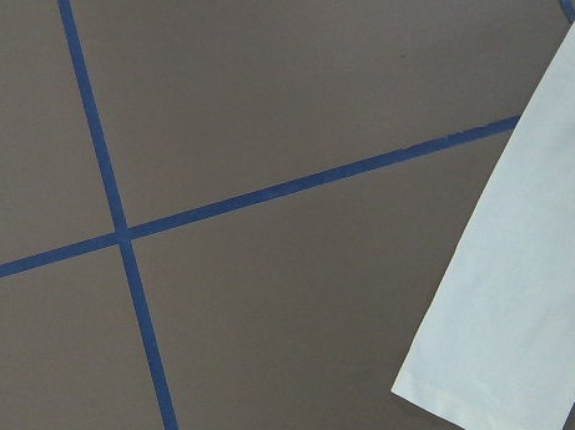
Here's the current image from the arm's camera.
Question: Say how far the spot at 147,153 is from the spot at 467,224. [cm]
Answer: 25.8

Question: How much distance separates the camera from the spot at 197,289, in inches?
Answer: 17.4

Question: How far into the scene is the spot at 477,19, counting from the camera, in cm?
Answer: 49.9

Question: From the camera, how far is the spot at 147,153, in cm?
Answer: 46.5

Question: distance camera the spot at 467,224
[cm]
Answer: 46.0

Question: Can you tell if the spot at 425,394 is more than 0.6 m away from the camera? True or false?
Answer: False

